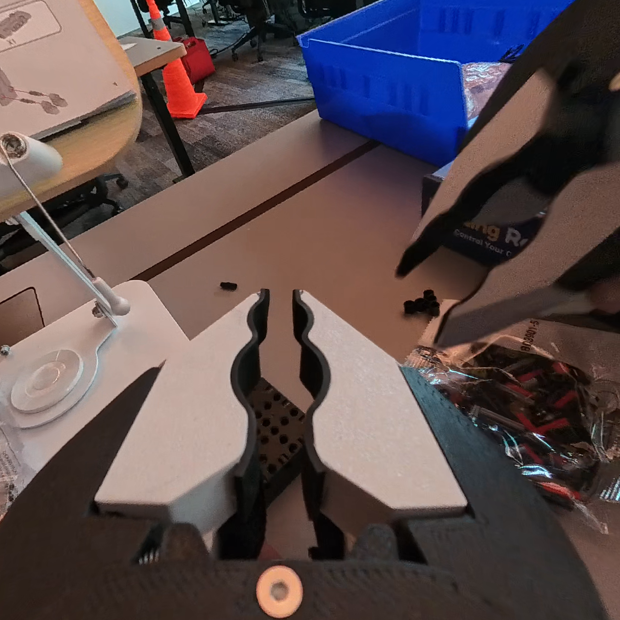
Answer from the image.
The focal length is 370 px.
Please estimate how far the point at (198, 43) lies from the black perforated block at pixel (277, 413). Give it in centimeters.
My estimate is 423.3 cm.

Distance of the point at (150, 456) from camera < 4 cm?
no

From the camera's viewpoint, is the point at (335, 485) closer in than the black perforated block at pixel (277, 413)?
yes

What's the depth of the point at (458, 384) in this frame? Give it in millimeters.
About 237 mm.

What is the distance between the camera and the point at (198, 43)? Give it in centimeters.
Estimated at 349.8 cm.

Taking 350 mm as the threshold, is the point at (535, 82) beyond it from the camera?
no

